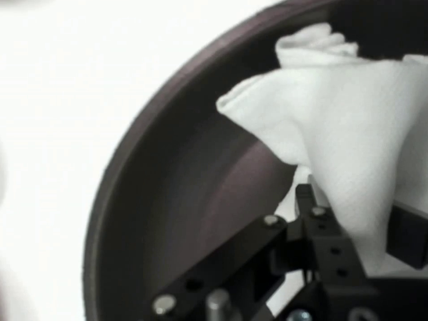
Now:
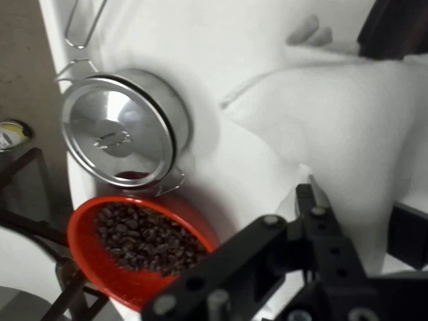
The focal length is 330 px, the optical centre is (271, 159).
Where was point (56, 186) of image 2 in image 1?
out of view
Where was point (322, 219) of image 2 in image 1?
on the gripper
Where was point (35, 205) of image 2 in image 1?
out of view
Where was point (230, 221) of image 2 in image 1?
out of view
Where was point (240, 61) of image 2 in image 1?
[47, 118]
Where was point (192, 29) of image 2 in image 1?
out of view
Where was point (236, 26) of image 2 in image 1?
[50, 78]
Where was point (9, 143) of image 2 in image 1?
out of view
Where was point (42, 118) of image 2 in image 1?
out of view
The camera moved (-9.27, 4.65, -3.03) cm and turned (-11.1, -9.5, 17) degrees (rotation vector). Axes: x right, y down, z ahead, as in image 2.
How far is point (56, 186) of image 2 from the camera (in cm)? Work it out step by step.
Match in image 1: out of view, so can't triangulate
Depth by eye ≈ 151.1 cm
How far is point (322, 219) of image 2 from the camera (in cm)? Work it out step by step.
Match in image 1: it moves with the camera, so can't triangulate
Depth by eye ≈ 11.9 cm
